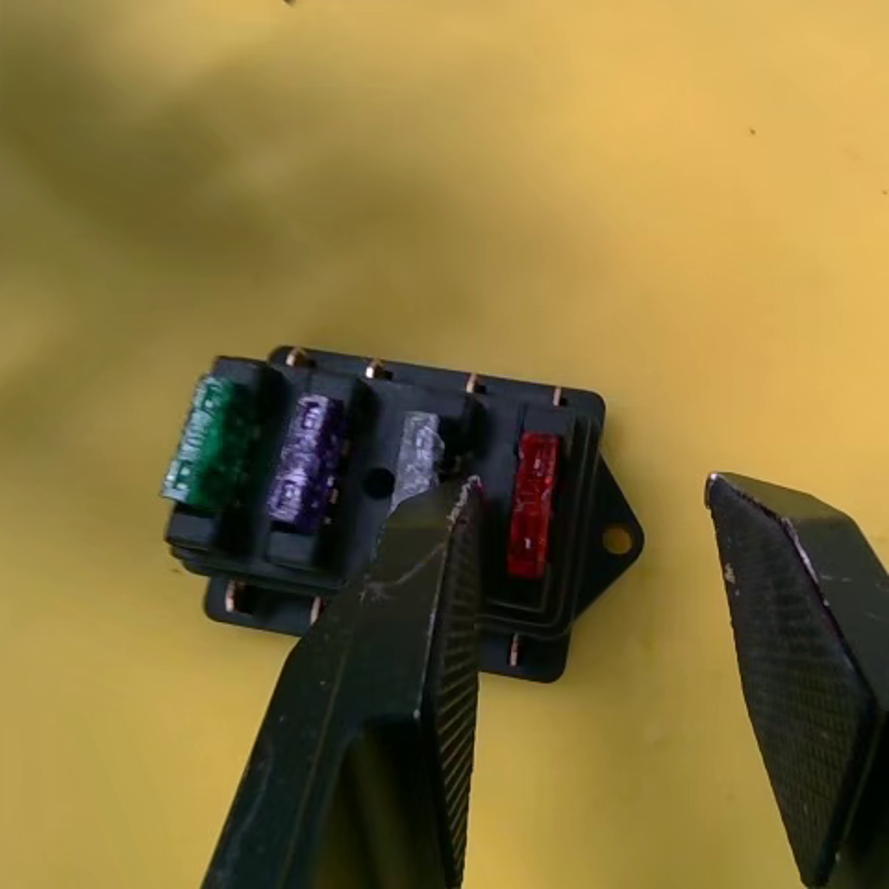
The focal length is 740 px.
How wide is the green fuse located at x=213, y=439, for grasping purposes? Measured across, the green fuse located at x=213, y=439 comes to 0.010 m.
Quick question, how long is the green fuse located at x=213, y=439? Based on the photo, the length of the green fuse located at x=213, y=439 is estimated at 0.021 m.
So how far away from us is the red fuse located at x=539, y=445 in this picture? The range from the camera to the red fuse located at x=539, y=445 is 0.120 m.
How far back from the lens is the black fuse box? The distance between the lens and the black fuse box is 0.121 m.
